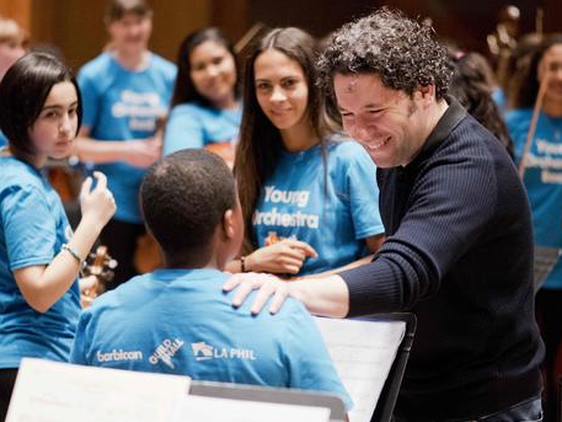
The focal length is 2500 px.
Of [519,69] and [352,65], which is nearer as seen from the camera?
[352,65]

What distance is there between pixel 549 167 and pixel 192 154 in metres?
6.39

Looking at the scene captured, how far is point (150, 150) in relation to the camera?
11.3 m

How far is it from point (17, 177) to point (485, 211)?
1.50 m

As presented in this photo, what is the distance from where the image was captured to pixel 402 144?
15.5 ft

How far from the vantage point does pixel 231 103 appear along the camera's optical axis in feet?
34.7

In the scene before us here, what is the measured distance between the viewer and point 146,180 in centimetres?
407

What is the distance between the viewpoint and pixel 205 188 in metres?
4.01

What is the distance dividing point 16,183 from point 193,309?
1821 millimetres

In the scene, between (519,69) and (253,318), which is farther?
(519,69)

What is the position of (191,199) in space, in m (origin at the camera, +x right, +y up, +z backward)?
(-0.14, 0.02, -3.99)

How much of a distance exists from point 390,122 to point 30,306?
1356mm

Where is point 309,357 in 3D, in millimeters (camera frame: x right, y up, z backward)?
(44, -226, -3859)

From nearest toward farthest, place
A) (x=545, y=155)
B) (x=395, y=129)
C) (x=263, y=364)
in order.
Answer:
(x=263, y=364)
(x=395, y=129)
(x=545, y=155)

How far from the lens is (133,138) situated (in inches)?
472

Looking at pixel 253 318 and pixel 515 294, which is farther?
pixel 515 294

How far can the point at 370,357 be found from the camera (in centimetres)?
436

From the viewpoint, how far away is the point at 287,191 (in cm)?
640

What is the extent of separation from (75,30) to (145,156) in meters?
6.65

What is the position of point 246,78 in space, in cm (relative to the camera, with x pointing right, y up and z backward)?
(-9, 35, -663)

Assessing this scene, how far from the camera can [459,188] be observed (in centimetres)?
450

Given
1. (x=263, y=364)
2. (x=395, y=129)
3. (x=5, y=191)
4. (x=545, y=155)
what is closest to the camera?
(x=263, y=364)

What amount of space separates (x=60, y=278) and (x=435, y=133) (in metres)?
1.12
